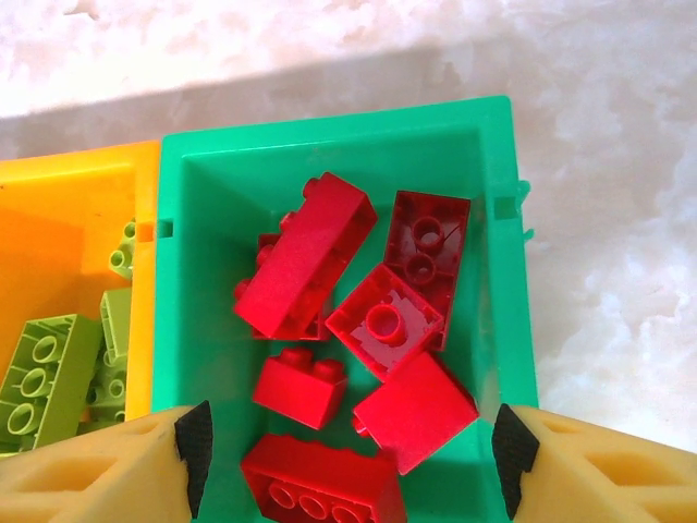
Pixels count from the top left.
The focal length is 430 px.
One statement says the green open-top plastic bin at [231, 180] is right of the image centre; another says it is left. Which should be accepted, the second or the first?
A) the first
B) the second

B

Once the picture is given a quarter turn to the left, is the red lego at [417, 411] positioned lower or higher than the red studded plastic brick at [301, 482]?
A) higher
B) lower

A

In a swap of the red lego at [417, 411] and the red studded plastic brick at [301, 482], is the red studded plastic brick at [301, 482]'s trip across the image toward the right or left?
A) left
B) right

B

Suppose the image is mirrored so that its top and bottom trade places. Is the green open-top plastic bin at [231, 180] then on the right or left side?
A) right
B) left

B

